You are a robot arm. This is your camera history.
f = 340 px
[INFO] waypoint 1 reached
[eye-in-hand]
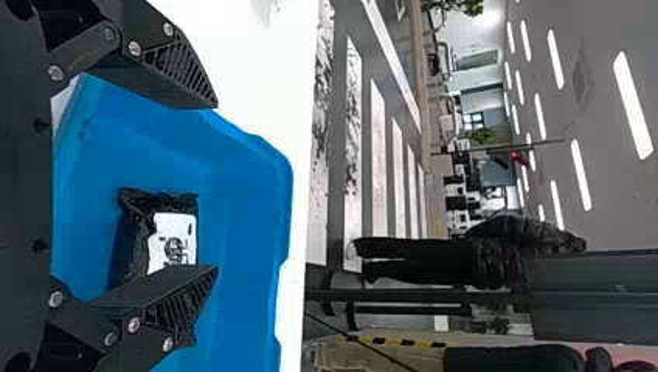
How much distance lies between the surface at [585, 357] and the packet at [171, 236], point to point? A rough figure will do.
distance from the surface at [585, 357] to the packet at [171, 236] is roughly 1.9 meters
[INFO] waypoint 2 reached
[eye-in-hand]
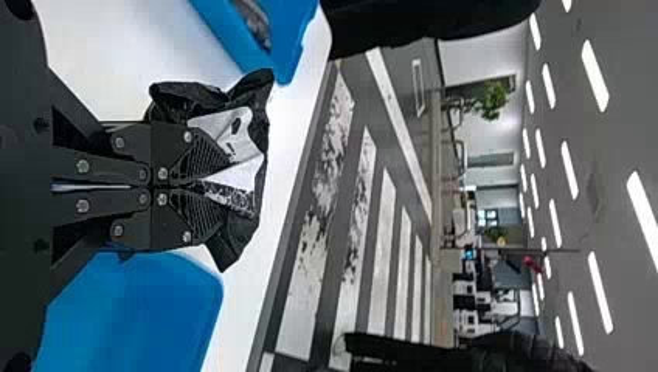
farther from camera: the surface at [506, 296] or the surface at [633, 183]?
Ranking the surface at [506, 296] and the surface at [633, 183] by depth, the farther comes out as the surface at [506, 296].
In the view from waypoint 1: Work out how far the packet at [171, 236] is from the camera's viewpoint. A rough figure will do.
Along the camera's viewing axis, the packet at [171, 236] is 0.3 meters out.
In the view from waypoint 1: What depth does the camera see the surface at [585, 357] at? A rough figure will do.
From where the picture was taken, the surface at [585, 357] is about 1.5 meters away.
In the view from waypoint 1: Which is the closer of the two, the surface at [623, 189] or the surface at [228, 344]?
Of the surface at [228, 344] and the surface at [623, 189], the one nearer the lens is the surface at [228, 344].
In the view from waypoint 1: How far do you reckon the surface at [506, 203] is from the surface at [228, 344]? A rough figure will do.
Straight-line distance, the surface at [506, 203] to the surface at [228, 344]: 7.7 meters.
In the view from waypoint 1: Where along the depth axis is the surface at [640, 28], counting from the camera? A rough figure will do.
Relative to the camera, the surface at [640, 28] sits at a depth of 3.6 meters.
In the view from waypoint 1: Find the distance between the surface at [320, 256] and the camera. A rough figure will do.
The camera is separated from the surface at [320, 256] by 2.3 meters.
